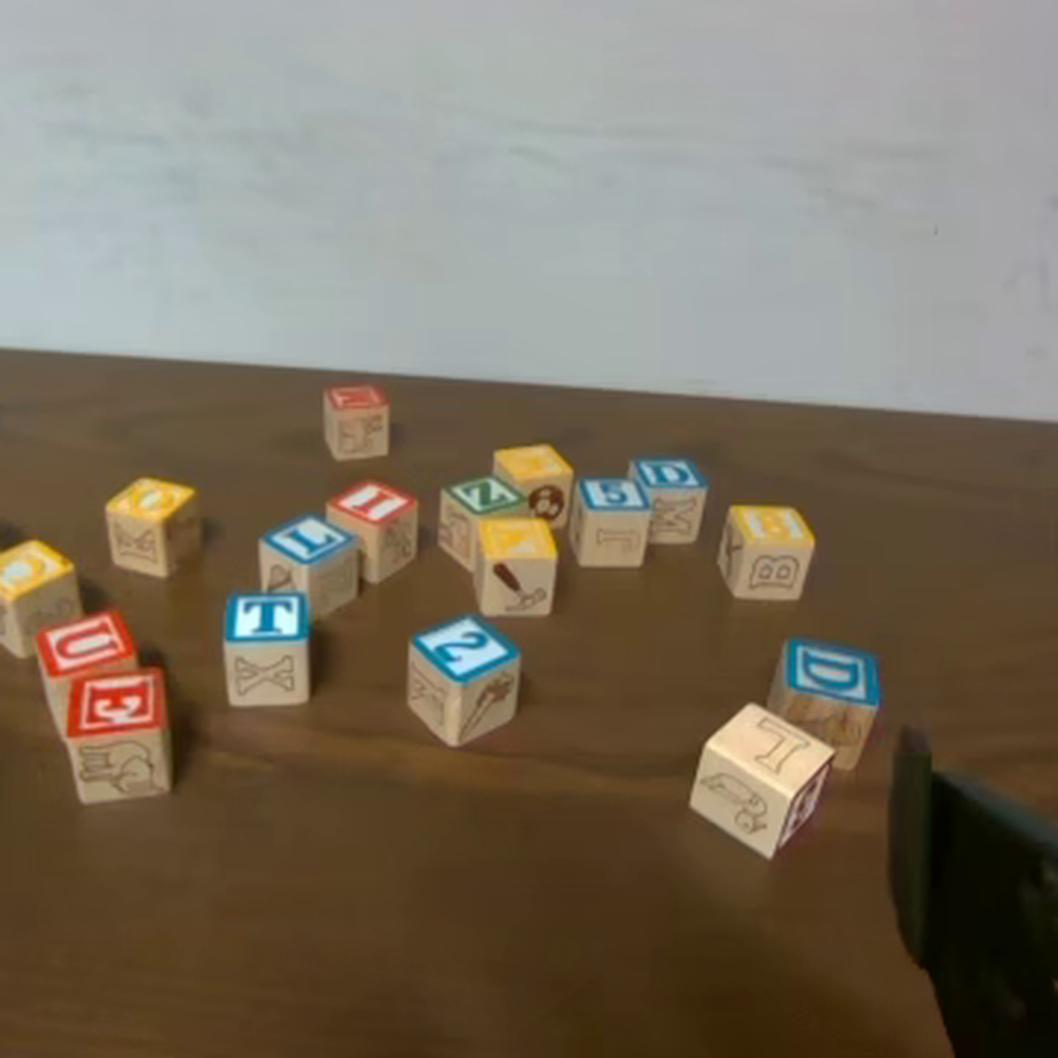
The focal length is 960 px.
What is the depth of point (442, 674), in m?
0.330
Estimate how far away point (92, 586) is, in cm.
41.8
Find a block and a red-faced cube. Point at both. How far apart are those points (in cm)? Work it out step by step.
Block: at (762, 759), depth ≈ 29.9 cm
Red-faced cube: at (371, 512), depth ≈ 41.5 cm
Difference across the image ≈ 14.9 cm
Depth difference = 41.5 − 29.9 = 11.6 cm
Total distance = √(difference across the image² + depth difference²) = √(14.9² + 11.6²) = 18.9 cm
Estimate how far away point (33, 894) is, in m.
0.284
